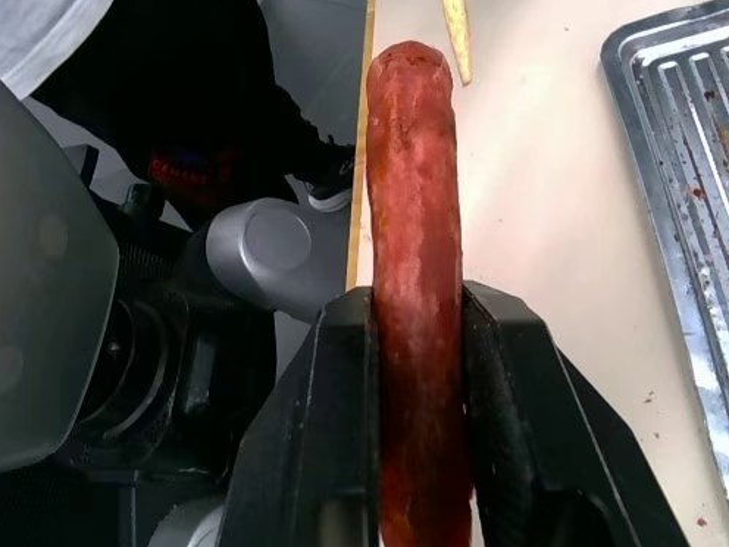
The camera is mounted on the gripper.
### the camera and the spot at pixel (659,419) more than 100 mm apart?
yes

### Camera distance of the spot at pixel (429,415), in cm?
about 8.0 cm

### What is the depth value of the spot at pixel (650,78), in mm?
about 241 mm

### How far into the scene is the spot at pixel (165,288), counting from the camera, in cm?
about 40.2 cm

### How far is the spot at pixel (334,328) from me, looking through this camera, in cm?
about 7.6 cm

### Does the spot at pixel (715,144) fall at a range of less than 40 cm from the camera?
yes

